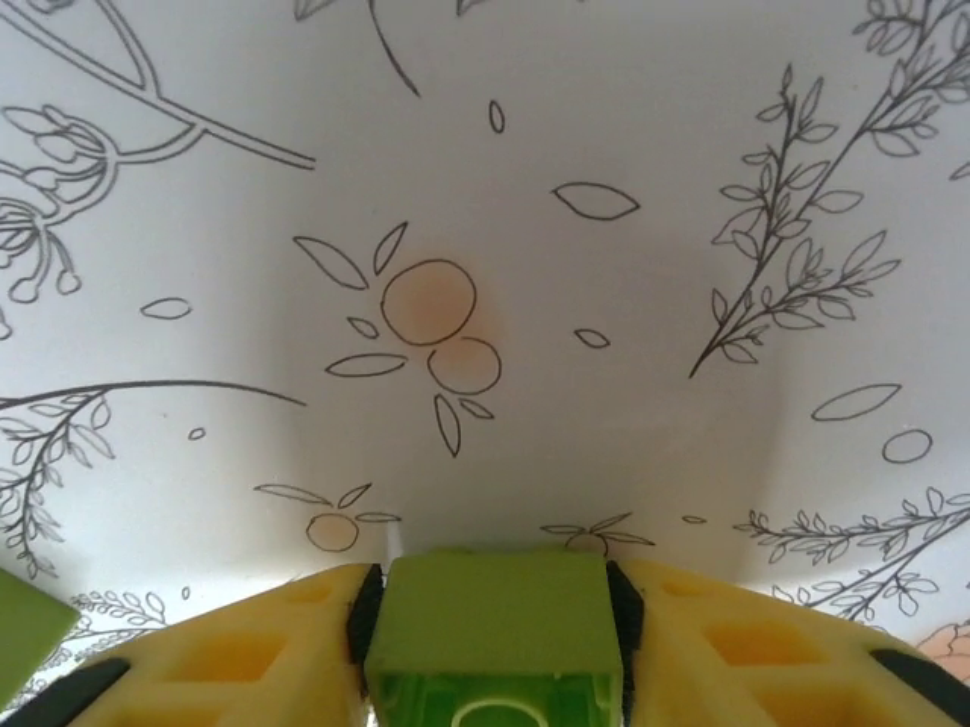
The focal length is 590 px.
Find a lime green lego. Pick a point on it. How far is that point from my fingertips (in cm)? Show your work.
Where the fingertips would meet: at (497, 588), depth ≈ 9.3 cm
Lime green lego: at (490, 639), depth ≈ 7.5 cm
Ahead = object depth - fingertip depth = 7.5 - 9.3 = -1.8 cm
Right of the fingertips ≈ -0.1 cm
Down from the fingertips ≈ 0.0 cm
Total distance = √(ahead² + right² + down²) = √((-1.8)² + (-0.1)² + 0.0²) = 1.8 cm
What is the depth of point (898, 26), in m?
0.06
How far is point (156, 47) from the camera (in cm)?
6.5
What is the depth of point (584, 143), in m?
0.07
